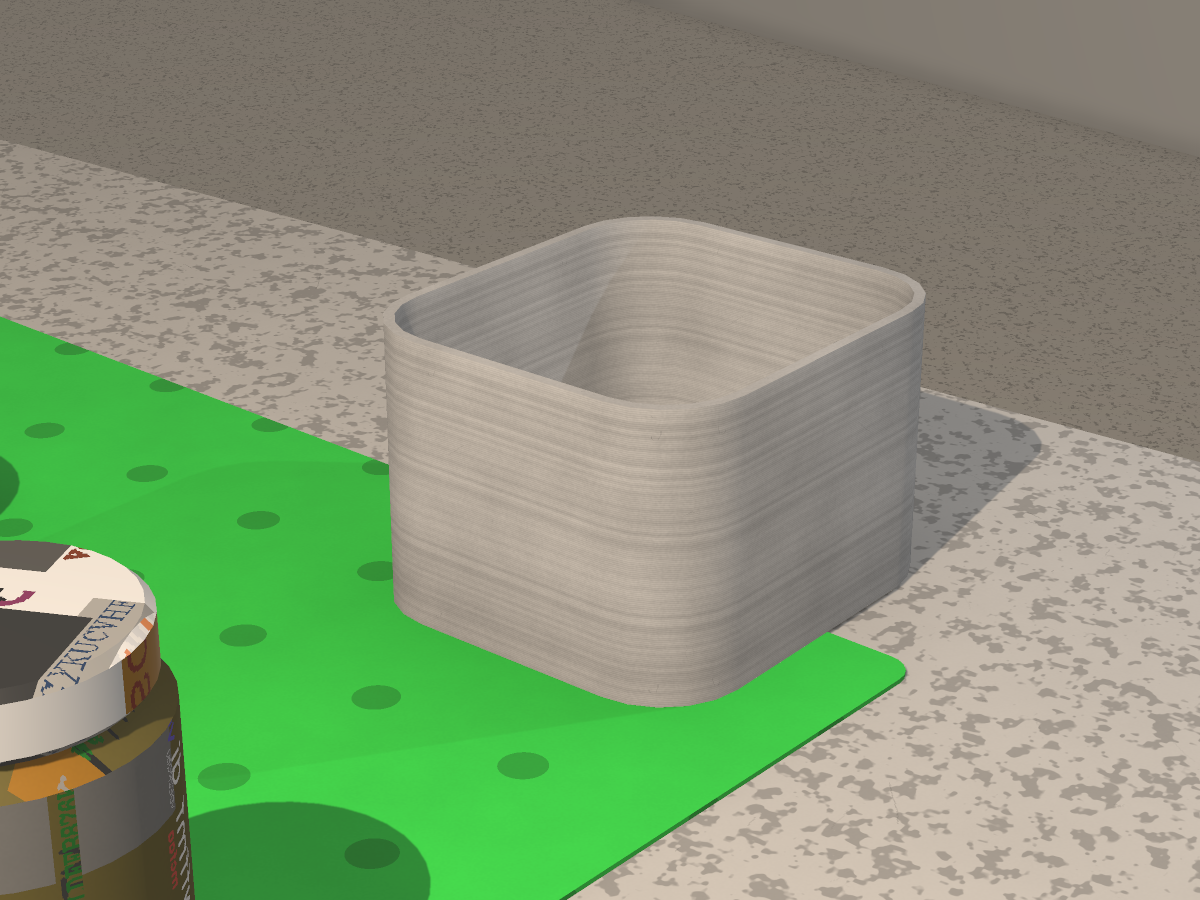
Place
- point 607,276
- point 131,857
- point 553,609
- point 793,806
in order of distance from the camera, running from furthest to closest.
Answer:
point 607,276 > point 553,609 > point 793,806 > point 131,857

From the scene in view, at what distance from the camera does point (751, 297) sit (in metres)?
0.728

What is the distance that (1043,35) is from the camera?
12.157ft

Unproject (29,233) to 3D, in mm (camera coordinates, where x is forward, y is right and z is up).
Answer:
(991, -232, 88)

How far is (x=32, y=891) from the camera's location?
426 millimetres

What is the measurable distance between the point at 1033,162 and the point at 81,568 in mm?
3174

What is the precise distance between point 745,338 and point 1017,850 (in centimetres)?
21.1

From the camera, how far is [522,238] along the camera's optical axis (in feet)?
10.509

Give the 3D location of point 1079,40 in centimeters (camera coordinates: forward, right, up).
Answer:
(365.4, 72.0, 61.5)

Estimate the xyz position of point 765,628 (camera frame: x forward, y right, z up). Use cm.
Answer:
(64.7, 4.4, -4.7)

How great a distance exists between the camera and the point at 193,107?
3777mm

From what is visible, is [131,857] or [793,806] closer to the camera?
[131,857]

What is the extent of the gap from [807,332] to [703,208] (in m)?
2.618

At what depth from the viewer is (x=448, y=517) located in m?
0.657

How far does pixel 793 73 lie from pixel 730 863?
347.8 cm

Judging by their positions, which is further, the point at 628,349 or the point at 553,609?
the point at 628,349

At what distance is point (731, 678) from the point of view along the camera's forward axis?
2.102ft

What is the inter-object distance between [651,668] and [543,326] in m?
0.135

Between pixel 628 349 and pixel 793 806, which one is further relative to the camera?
pixel 628 349

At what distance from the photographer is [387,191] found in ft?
11.115

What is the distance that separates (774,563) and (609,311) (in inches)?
5.25

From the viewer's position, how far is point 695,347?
749 millimetres

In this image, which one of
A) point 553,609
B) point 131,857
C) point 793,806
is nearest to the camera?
point 131,857
